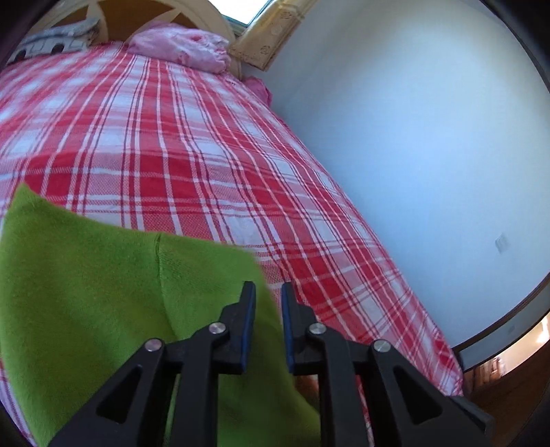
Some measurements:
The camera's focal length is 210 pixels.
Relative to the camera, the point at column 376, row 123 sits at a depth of 115.6 cm.
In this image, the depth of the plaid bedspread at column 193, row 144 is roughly 31.1 cm.
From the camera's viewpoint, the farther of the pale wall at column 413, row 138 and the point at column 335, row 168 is the point at column 335, row 168.
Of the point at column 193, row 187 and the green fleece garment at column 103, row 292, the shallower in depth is the green fleece garment at column 103, row 292.
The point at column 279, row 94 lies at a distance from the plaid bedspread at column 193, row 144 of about 172.1 cm.
